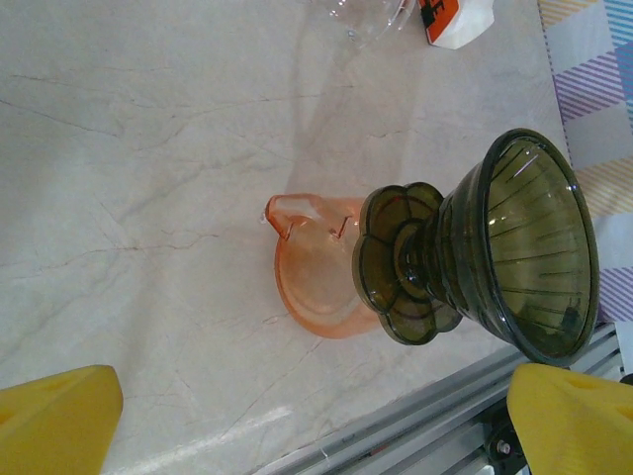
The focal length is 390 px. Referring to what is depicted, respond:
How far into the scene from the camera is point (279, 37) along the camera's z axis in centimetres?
31.1

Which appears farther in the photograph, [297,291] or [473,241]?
[297,291]

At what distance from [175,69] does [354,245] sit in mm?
166

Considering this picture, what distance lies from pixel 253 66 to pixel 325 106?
0.07 meters

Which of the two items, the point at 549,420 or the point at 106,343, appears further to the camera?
the point at 106,343

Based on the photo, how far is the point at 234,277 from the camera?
0.843 feet

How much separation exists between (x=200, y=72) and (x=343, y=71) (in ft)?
0.46

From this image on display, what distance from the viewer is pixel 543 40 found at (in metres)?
0.65

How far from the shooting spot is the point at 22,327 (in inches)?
7.39

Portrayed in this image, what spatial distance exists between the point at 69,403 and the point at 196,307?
16.6 cm

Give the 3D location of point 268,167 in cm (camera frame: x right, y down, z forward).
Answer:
(-3.1, -5.2, 28.6)

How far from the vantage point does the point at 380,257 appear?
209 millimetres

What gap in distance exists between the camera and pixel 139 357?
0.22 metres

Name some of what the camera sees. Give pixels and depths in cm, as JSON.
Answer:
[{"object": "orange saucer", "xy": [308, 287], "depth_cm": 27.5}]

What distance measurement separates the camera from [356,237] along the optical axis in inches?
8.61

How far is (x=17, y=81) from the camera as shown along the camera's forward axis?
0.661 ft

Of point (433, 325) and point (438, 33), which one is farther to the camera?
point (438, 33)

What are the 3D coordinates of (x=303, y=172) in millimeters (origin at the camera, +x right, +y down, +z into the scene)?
(-6, -52, 304)
